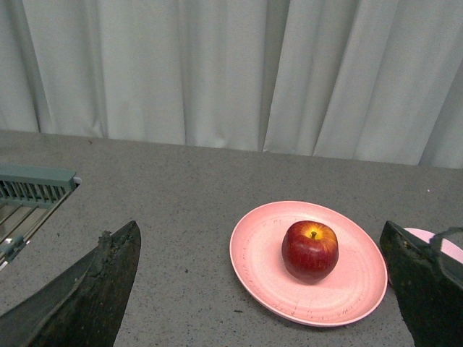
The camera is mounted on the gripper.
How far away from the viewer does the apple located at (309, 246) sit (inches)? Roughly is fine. The apple located at (309, 246) sits about 15 in away.
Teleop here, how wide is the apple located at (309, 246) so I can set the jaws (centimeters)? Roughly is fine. Something like 7 cm.
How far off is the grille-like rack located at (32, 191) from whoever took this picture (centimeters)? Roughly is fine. Looks like 61 cm.
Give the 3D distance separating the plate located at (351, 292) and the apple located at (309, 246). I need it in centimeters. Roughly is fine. roughly 10 cm
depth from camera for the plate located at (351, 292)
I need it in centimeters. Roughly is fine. Maybe 40 cm.
